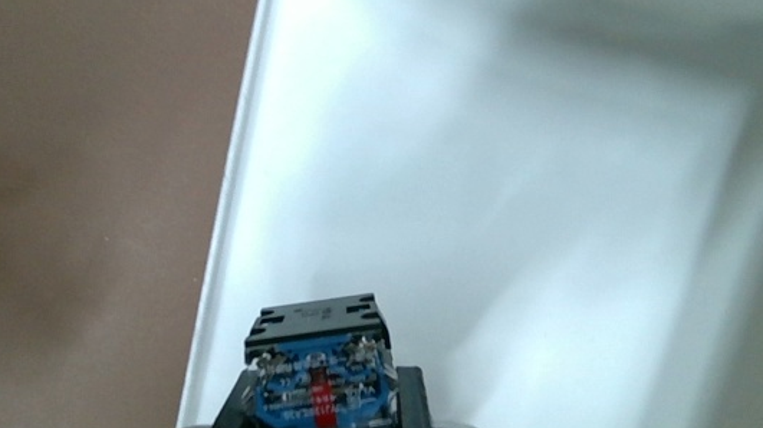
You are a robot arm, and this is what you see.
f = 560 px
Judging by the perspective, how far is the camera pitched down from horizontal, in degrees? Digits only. 78
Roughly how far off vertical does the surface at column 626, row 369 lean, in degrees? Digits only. 68
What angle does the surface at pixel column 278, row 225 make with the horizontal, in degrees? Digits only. 8
